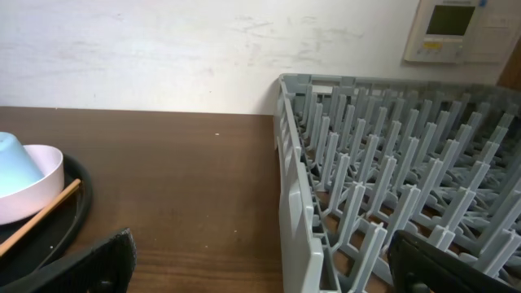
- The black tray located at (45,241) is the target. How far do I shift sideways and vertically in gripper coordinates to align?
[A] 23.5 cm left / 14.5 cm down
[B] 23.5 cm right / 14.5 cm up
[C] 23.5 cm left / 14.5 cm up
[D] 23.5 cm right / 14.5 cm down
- [A]
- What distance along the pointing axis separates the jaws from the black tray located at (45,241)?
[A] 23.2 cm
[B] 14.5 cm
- [B]
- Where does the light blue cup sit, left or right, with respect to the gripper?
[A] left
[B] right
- [A]
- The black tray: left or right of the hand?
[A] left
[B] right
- [A]
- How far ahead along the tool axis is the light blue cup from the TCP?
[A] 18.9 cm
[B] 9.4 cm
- [A]
